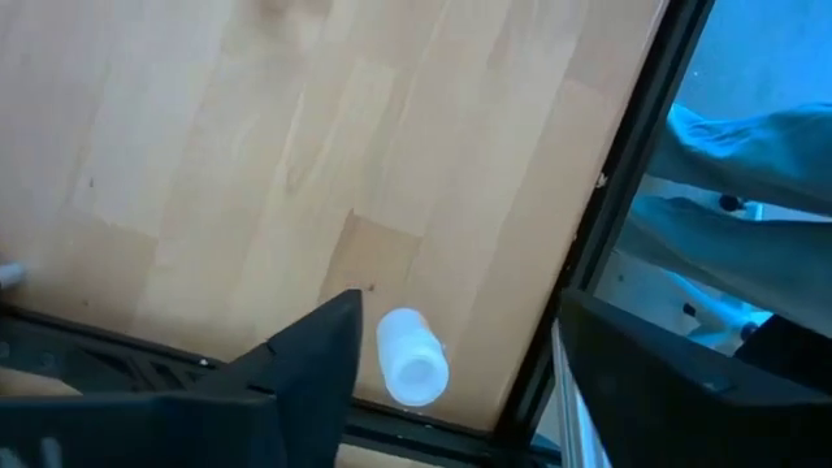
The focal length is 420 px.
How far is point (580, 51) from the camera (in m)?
0.262
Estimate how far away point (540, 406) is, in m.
0.288
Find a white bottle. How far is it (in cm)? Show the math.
Pixel: (411, 358)
Edges: (381, 367), (441, 347)
Size in the image = √((441 − 381)² + (367 − 347)²) = 63 px
Actual size ≈ 3.4 cm
Depth = focal length × actual size ÷ size in the image = 420 × 3.4 ÷ 63 = 22.7 cm
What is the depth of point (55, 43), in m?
0.213
